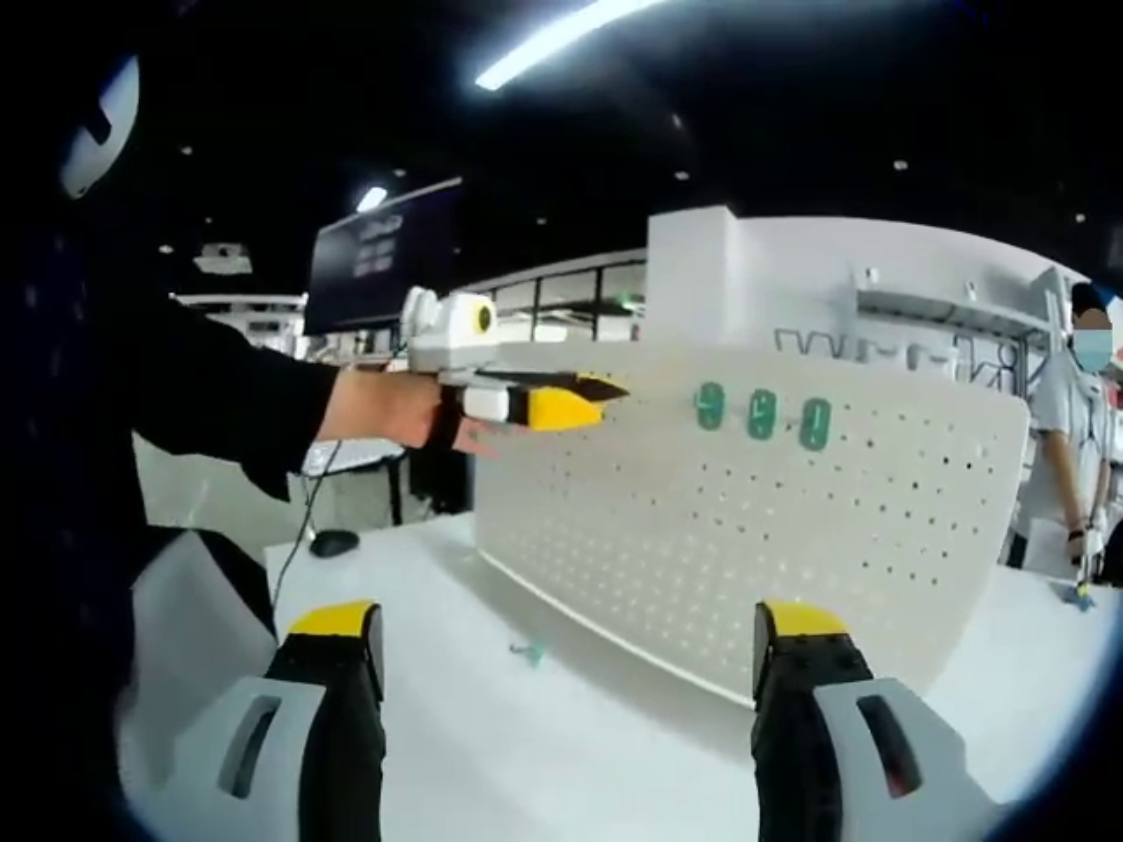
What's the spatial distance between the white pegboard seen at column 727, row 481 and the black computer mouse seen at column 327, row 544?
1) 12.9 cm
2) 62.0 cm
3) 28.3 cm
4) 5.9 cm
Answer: 2
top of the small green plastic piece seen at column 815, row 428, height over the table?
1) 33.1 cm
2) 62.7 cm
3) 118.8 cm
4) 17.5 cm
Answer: 1
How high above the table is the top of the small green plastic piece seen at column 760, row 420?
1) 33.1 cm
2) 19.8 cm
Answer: 1
